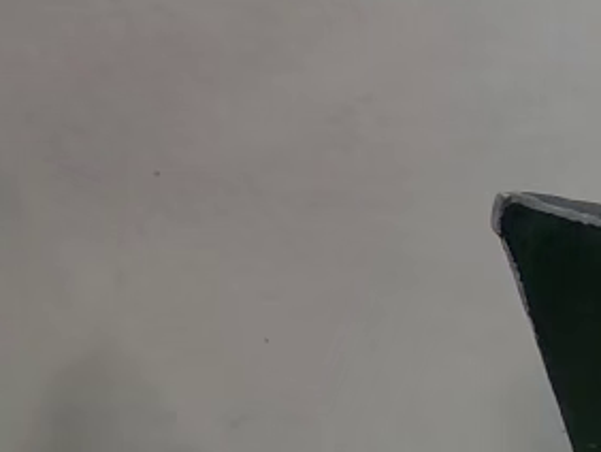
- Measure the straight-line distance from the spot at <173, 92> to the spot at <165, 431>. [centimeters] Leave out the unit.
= 6.6
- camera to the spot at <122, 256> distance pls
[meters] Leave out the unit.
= 0.145
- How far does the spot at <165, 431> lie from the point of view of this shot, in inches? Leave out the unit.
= 5.2
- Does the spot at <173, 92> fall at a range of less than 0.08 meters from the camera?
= no
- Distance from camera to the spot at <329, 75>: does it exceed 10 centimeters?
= yes
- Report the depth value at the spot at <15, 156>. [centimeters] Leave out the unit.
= 15.0
